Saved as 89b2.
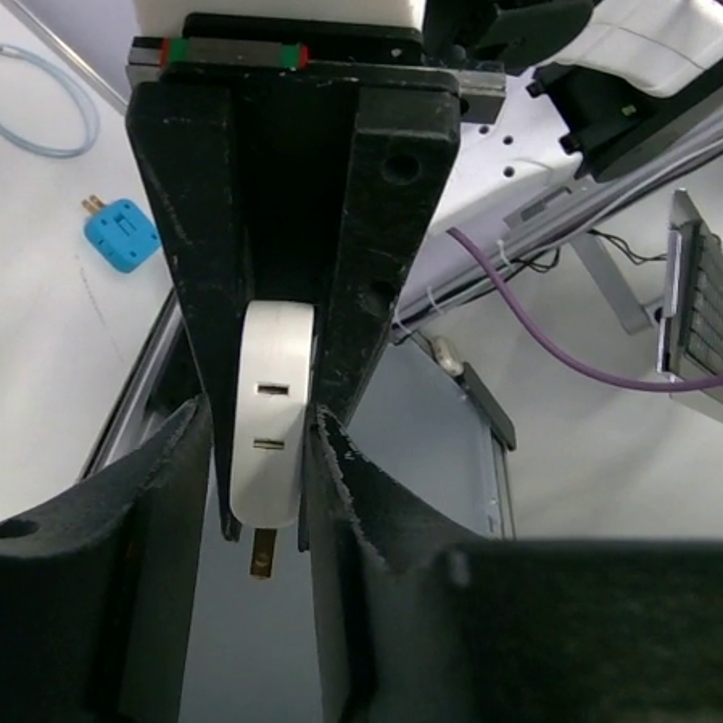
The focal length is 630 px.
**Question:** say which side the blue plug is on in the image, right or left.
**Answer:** left

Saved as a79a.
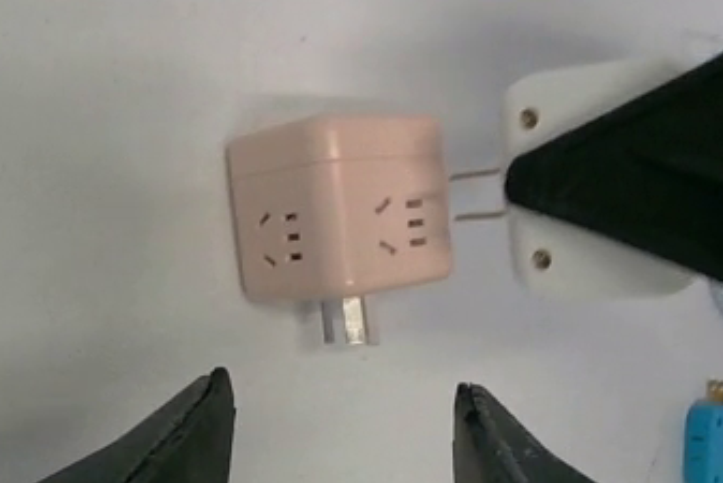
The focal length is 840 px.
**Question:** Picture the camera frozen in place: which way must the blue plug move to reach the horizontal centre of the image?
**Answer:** left

